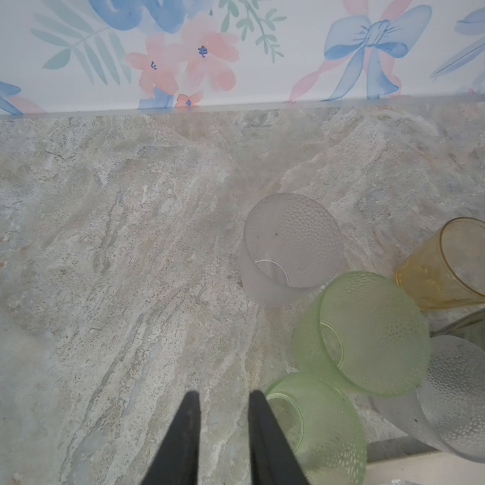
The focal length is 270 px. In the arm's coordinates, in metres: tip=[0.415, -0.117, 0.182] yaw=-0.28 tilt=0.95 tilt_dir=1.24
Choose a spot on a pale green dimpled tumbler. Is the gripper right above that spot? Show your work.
Pale green dimpled tumbler: at (331, 450)
Spot straight below the gripper: (213, 402)
Gap right in the picture ≈ 0.085 m
Gap up in the picture ≈ -0.030 m
Picture right, in the arm's axes = (cos(yaw), sin(yaw)) = (cos(-0.28), sin(-0.28)) = (0.961, -0.276)
Picture up, in the arm's axes = (-sin(yaw), cos(yaw)) = (0.276, 0.961)
Move = gap right × picture right + gap up × picture up = 0.085 × (0.961, -0.276) + (-0.030) × (0.276, 0.961) = (0.073, -0.052) m
New position = tip + move = (0.415, -0.117) + (0.073, -0.052) = (0.488, -0.169) m
Length of the move = √(0.073² + (-0.052)²) = 0.090 m
Lined up (within 0.02 m)? 0.090 ≥ 0.02, so no
